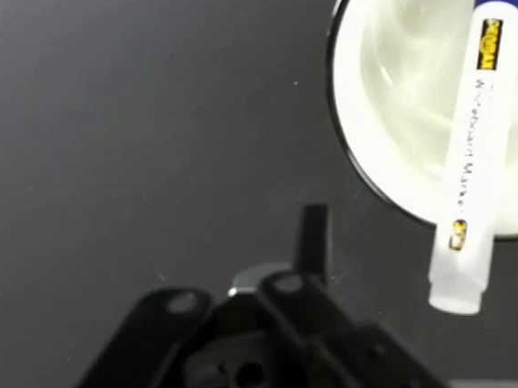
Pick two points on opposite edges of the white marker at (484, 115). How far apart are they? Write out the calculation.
Physical size ≈ 1.5 cm
Opposite edges: (454, 111), (507, 119)
Size in pixels = √((507 - 454)² + (119 - 111)²) = 54 px
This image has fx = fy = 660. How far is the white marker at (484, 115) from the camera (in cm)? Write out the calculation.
Depth = focal length · physical size / size in pixels = 660 · 1.5 / 54 = 18.3 cm
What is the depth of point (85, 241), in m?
0.294
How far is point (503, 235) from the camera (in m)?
0.188
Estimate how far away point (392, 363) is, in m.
0.092
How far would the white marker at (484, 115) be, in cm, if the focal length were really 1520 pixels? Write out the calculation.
Depth = focal length · physical size / size in pixels = 1520 · 1.5 / 54 = 42.2 cm
